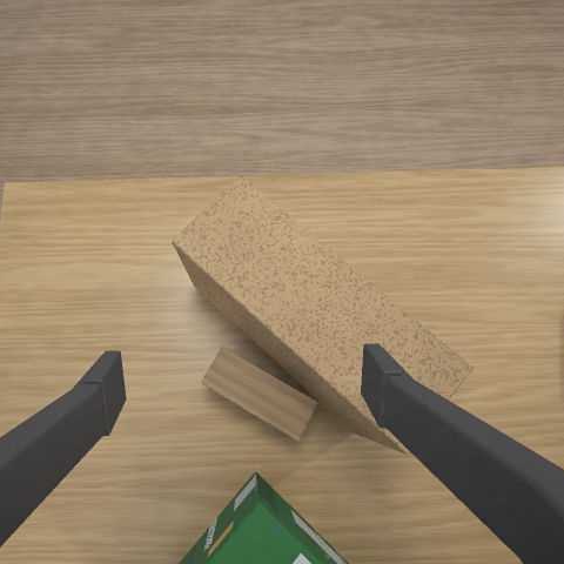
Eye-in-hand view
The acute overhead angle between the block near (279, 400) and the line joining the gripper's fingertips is 31°.
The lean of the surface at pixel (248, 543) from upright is 90°.
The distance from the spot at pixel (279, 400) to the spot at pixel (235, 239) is 109 millimetres.
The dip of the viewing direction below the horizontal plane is 74°.
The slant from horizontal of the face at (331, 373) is 0°.
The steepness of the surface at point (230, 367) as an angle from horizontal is 0°.
